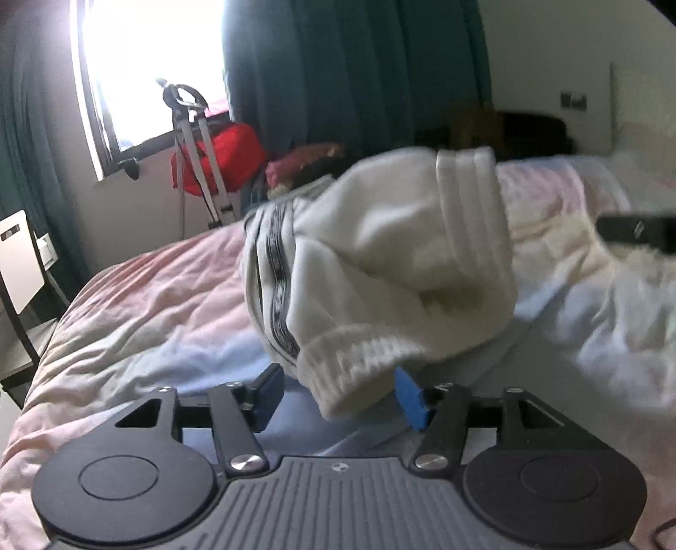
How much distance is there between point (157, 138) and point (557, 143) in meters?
2.062

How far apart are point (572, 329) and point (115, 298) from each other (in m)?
0.587

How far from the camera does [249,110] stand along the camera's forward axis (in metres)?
1.362

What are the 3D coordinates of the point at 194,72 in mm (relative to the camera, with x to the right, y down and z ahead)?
(-817, -1234, 1268)

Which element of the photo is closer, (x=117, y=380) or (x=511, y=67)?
(x=117, y=380)

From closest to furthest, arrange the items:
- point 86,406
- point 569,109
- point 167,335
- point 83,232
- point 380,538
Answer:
1. point 380,538
2. point 86,406
3. point 167,335
4. point 569,109
5. point 83,232

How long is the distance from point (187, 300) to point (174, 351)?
0.396 ft

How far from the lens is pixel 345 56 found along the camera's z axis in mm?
1354

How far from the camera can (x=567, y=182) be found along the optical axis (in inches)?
20.55

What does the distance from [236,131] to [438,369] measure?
1.301m

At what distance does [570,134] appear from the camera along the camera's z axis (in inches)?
47.74

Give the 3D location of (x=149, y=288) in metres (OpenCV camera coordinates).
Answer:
(-0.297, -0.011, 0.417)

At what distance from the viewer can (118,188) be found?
1.354 m

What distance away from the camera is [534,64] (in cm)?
120.3

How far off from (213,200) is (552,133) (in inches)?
67.98

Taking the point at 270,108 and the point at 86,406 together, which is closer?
the point at 86,406

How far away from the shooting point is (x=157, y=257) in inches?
19.10

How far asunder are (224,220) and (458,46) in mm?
1818

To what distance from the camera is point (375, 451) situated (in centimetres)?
17.5

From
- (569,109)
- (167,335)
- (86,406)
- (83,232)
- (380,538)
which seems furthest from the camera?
(83,232)

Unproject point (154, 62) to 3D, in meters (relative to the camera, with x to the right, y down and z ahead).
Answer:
(-1.062, -1.310, 1.154)

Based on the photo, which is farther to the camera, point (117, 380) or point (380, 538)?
point (117, 380)

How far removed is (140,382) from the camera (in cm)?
24.4
